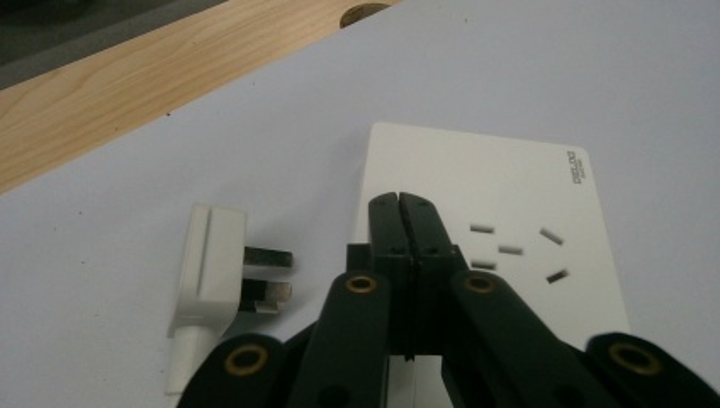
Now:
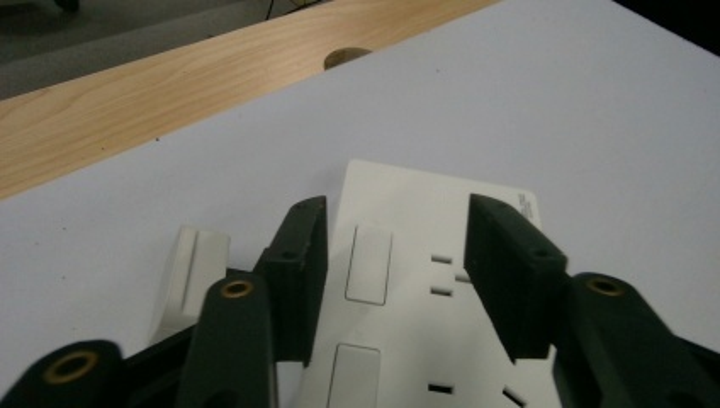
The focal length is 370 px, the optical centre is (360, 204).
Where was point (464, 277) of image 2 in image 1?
[509, 248]
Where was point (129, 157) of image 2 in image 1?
[141, 134]
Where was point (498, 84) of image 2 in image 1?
[535, 30]
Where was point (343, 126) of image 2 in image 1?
[364, 88]
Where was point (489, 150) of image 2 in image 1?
[529, 105]
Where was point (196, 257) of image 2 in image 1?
[210, 237]
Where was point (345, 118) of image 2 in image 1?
[366, 79]
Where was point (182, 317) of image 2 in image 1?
[199, 302]
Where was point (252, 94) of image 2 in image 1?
[265, 61]
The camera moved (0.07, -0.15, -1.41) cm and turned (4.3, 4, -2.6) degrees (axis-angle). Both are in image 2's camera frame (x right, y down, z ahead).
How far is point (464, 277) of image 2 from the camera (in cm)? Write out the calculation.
Match in image 1: (509, 248)
Lens distortion: small
Without the rotation = (509, 248) rotated by (-4.3, -4, 2.6) degrees = (479, 281)
Parallax in x = 479 - 464 = 15 px
Pixels from centre = 479 - 360 = 119 px
Depth = (focal length * move right - pixels from centre * move ahead) / parallax = (370 * 0.07 - 119 * (-1.41)) / 15 = (25.9 - (-167.79)) / 15 = 193.69 / 15 = 12.9 cm
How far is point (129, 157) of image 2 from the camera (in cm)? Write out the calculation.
Match in image 1: (141, 134)
Lens distortion: small
Without the rotation = (141, 134) rotated by (-4.3, -4, 2.6) degrees = (111, 149)
Parallax in x = 111 - 129 = -18 px
Pixels from centre = 111 - 360 = -249 px
Depth = (focal length * move right - pixels from centre * move ahead) / parallax = (370 * 0.07 - (-249) * (-1.41)) / (-18) = (25.9 - 351.09) / (-18) = -325.19 / (-18) = 18.1 cm
